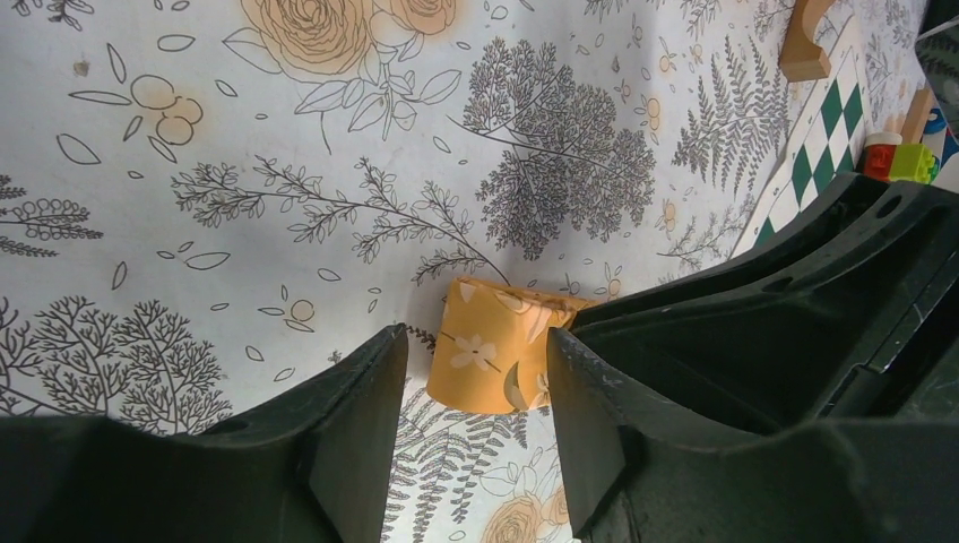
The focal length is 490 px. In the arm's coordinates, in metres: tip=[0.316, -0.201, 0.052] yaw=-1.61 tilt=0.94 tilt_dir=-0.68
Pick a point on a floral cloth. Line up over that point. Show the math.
Floral cloth: at (281, 158)
Spot straight below the gripper: (405, 312)
Error right in the picture ≈ -0.042 m
Error up in the picture ≈ 0.053 m
Picture right, in the arm's axes = (cos(yaw), sin(yaw)) = (cos(-1.61), sin(-1.61)) = (-0.039, -0.999)
Picture up, in the arm's axes = (-sin(yaw), cos(yaw)) = (0.999, -0.039)
Move = error right · picture right + error up · picture up = -0.042 · (-0.039, -0.999) + 0.053 · (0.999, -0.039) = (0.055, 0.040) m
Goal = tip + move = (0.316, -0.201) + (0.055, 0.040) = (0.371, -0.161) m
Length of the move = √(0.055² + 0.040²) = 0.068 m
Lined up to begin with (within 0.02 m)? 0.068 ≥ 0.02, so no
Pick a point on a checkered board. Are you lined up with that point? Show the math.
Checkered board: at (827, 138)
Spot straight below the gripper: (405, 312)
Error right in the picture ≈ 0.400 m
Error up in the picture ≈ 0.090 m
Picture right, in the arm's axes = (cos(yaw), sin(yaw)) = (cos(-1.61), sin(-1.61)) = (-0.039, -0.999)
Picture up, in the arm's axes = (-sin(yaw), cos(yaw)) = (0.999, -0.039)
Move = error right · picture right + error up · picture up = 0.400 · (-0.039, -0.999) + 0.090 · (0.999, -0.039) = (0.074, -0.403) m
Goal = tip + move = (0.316, -0.201) + (0.074, -0.403) = (0.390, -0.604) m
Length of the move = √(0.074² + (-0.403)²) = 0.410 m
Lined up (within 0.02 m)? 0.410 ≥ 0.02, so no
